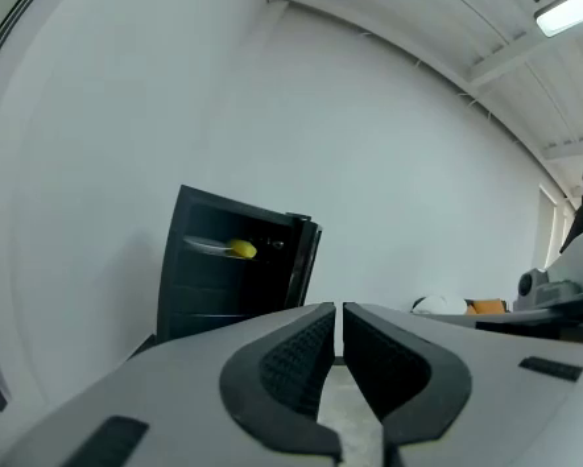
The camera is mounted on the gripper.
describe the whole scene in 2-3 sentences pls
A gripper's two dark fingers reach over a pale surface toward a plain white wall. Behind the surface stands an open black cabinet-like unit with a yellow item and a pale plate-like object inside. Some white and orange items sit off to the right, under a white ceiling with a lit lamp.
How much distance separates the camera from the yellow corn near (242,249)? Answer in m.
0.69
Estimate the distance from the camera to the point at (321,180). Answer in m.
1.27
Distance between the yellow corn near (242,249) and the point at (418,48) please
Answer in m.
2.07
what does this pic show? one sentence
A wrist-camera view past dark gripper fingers of a pale surface, with an open black unit holding a yellow object against a white wall.
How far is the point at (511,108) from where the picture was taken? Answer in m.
1.11
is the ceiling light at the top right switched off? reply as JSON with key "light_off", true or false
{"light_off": false}
